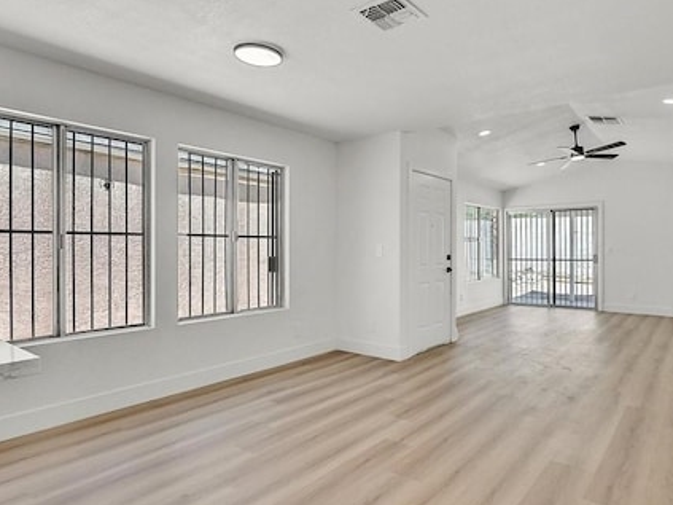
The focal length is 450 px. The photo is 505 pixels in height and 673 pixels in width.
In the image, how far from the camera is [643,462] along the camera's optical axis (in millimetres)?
2339

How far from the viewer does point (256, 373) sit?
4.49 m

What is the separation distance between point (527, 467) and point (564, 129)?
5.33 meters

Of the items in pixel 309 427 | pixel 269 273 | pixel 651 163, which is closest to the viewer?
pixel 309 427

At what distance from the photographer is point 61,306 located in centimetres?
346

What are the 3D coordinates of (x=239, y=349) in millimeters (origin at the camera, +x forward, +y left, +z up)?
(4445, 899, -932)

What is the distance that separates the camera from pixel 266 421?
3.25m

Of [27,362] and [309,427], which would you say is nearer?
[27,362]

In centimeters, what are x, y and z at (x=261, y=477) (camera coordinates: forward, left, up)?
(247, 38, -120)

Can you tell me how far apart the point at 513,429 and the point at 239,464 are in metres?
1.75

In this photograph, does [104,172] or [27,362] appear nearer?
[27,362]

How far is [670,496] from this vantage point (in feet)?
6.57

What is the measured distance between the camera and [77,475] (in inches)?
103

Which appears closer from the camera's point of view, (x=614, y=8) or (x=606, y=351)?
(x=614, y=8)

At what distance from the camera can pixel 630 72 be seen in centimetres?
295

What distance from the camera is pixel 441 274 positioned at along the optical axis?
5521 mm

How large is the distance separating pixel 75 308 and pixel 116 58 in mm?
1803

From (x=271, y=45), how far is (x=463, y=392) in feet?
9.85

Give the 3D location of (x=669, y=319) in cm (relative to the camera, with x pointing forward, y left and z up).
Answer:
(689, -562, -113)

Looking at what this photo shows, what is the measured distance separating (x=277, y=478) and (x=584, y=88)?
3.48 metres

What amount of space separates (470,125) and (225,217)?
121 inches

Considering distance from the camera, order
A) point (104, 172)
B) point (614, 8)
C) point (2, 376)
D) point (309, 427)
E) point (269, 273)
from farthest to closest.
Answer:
point (269, 273) → point (104, 172) → point (309, 427) → point (614, 8) → point (2, 376)

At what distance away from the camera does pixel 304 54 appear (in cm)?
300
